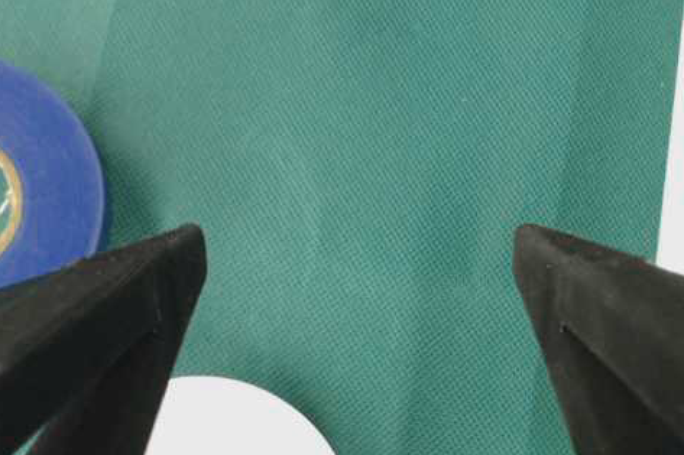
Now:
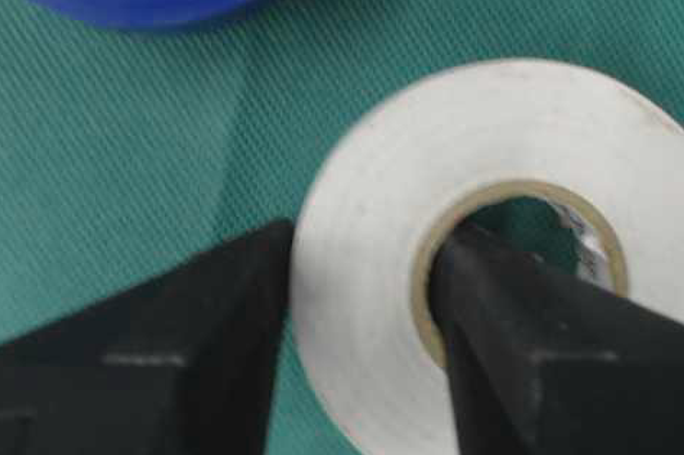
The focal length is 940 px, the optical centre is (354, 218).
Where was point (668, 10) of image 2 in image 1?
[323, 345]
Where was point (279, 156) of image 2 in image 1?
hidden
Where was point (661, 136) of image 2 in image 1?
[299, 439]
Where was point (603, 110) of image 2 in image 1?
[259, 421]
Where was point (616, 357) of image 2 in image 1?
on the gripper
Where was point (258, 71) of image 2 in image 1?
hidden
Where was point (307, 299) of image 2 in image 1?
out of view
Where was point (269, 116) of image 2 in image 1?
hidden
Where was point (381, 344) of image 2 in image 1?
out of view
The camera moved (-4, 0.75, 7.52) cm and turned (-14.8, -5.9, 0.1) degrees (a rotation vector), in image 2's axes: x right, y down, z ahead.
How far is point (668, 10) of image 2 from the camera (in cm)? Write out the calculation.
Match in image 1: (323, 345)
Lens distortion: small
With the camera's turn undone = (323, 345) rotated by (14.8, 5.9, -0.1) degrees = (420, 101)
Disparity in x = 420 - 668 = -248 px
Pixels from centre = 420 - 354 = 66 px
Depth = (focal length * move right - pixels from centre * move ahead) / disparity = (940 * (-4) - 66 * 7.52) / (-248) = (-3760 - 496.32) / (-248) = -4256.32 / (-248) = 17.2 cm
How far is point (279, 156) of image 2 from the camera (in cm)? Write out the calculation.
Match in image 1: hidden, so can't triangulate
Depth by eye: about 17.2 cm
